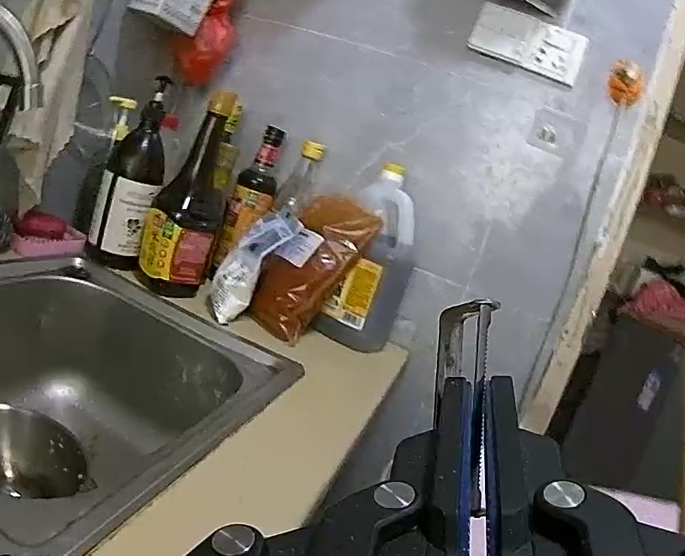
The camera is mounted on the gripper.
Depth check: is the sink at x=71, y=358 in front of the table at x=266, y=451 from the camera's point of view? Nope
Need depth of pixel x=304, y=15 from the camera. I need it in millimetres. 775 mm
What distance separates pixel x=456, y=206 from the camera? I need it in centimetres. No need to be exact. 74 cm
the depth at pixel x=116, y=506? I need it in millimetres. 266 mm
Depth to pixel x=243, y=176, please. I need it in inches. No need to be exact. 30 in
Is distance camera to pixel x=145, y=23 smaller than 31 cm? Nope
